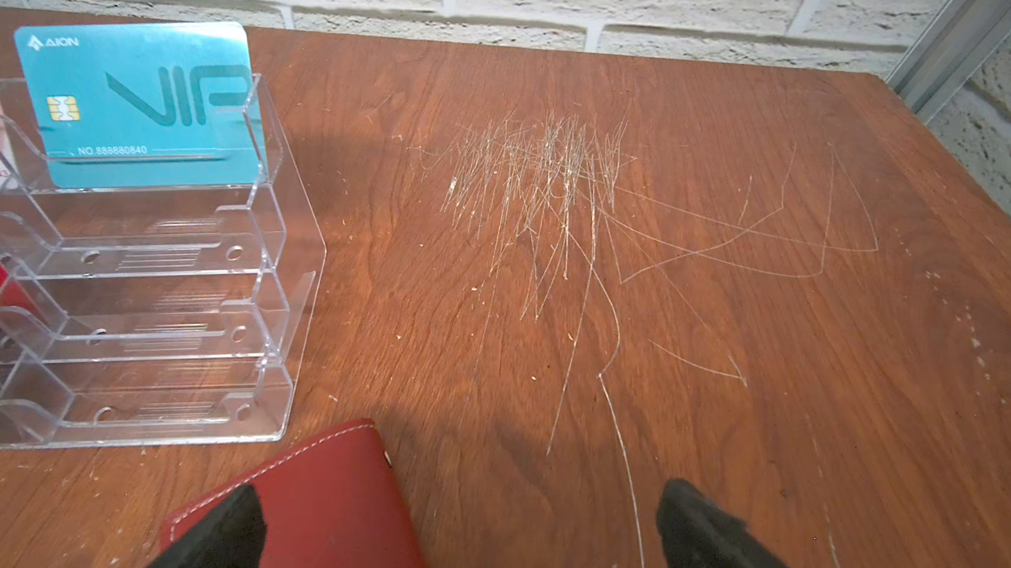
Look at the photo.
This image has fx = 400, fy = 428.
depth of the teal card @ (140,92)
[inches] Its depth is about 6.2 in.
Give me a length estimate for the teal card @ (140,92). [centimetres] Best guess, 8.9 cm.
